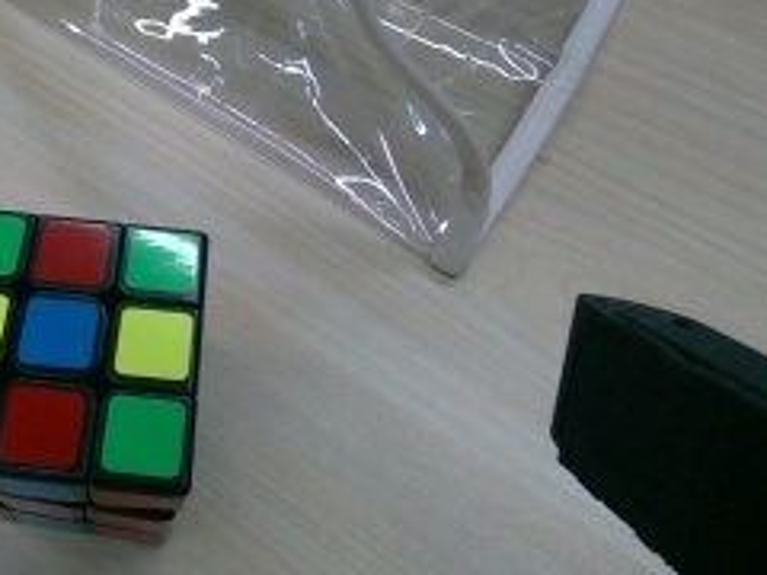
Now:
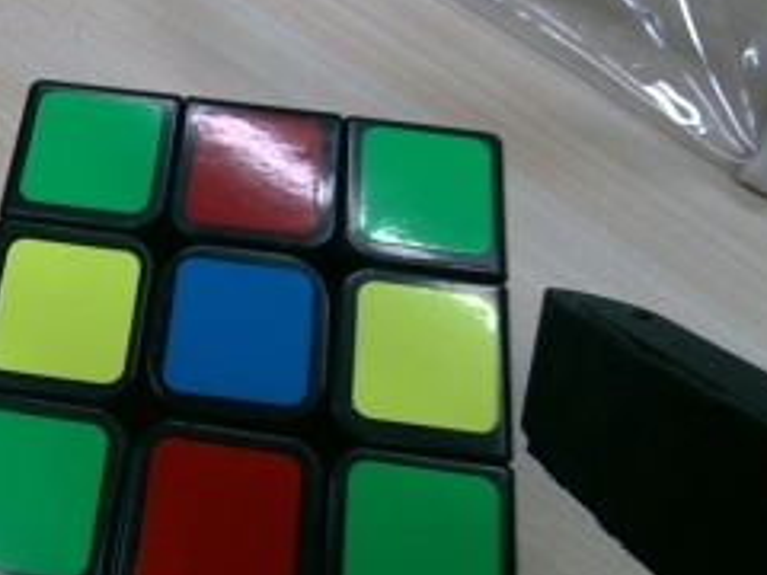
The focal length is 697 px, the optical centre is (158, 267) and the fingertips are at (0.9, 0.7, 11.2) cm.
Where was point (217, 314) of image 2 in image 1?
[48, 325]
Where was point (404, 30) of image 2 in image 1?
[220, 170]
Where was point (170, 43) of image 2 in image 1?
[61, 178]
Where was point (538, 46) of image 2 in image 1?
[301, 178]
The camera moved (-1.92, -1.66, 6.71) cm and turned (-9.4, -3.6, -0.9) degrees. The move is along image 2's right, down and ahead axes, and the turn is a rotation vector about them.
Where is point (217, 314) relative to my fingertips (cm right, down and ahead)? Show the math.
Match in image 1: (48, 325)
Lens distortion: small
With the camera's turn undone = (48, 325) rotated by (9.4, 3.6, 0.9) degrees = (93, 209)
Parallax in x = 93 - 217 = -124 px
Pixels from centre = 93 - 158 = -65 px
Depth = (focal length * move right - pixels from centre * move ahead) / parallax = (697 * (-1.92) - (-65) * 6.71) / (-124) = (-1338.24 - (-436.15)) / (-124) = -902.09 / (-124) = 7.3 cm
Right of the camera = (x - centre x) * depth / focal length = (217 - 158) * 7.3 / 697 = 0.6 cm
Down from the camera = (y - centre y) * depth / focal length = (314 - 267) * 7.3 / 697 = 0.5 cm
From the fingertips = (right, down, depth) - fingertips = (0.6, 0.5, 7.3) - (0.9, 0.7, 11.2) = (-0.3, -0.2, -3.9) cm
Between the fingers? maybe
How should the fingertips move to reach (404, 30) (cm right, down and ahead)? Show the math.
Match in image 1: (220, 170)
Lens distortion: small
With the camera's turn undone = (220, 170) rotated by (9.4, 3.6, 0.9) degrees = (270, 50)
Parallax in x = 270 - 404 = -134 px
Pixels from centre = 270 - 158 = 112 px
Depth = (focal length * move right - pixels from centre * move ahead) / parallax = (697 * (-1.92) - 112 * 6.71) / (-134) = (-1338.24 - 751.52) / (-134) = -2089.76 / (-134) = 15.6 cm
Right of the camera = (x - centre x) * depth / focal length = (404 - 158) * 15.6 / 697 = 5.5 cm
Down from the camera = (y - centre y) * depth / focal length = (30 - 267) * 15.6 / 697 = -5.3 cm
From the fingertips = (right, down, depth) - fingertips = (5.5, -5.3, 15.6) - (0.9, 0.7, 11.2) = (4.6, -6.0, 4.4) cm
Between the fingers? no
